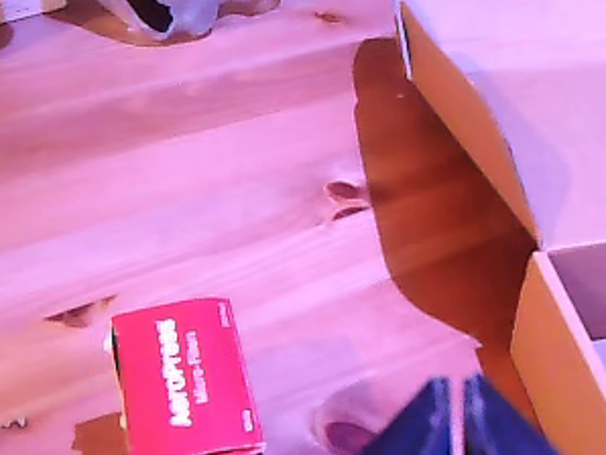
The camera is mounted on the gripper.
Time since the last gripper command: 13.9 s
how far away is the carton seen at (186, 409) from the surface at (521, 68)
Roughly is fine.
Answer:
The distance separating the surface at (521, 68) and the carton seen at (186, 409) is roughly 0.32 meters.
The carton seen at (186, 409) is how far from the camera? Roughly is fine.
Answer:
Seen from the camera, the carton seen at (186, 409) lies at a depth of 0.31 meters.
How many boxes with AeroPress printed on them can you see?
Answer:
Just one
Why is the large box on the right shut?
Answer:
It isn't shut; the large box on the right has its lid open.
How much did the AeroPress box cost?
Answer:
I can't tell its price from what I see.
In this photo, does the surface at (529, 222) lie less than 0.28 meters from the point the shot was taken from?
Answer:
No
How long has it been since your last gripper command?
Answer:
It has been 13.9 seconds since my last gripper command.
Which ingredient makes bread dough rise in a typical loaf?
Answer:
Yeast
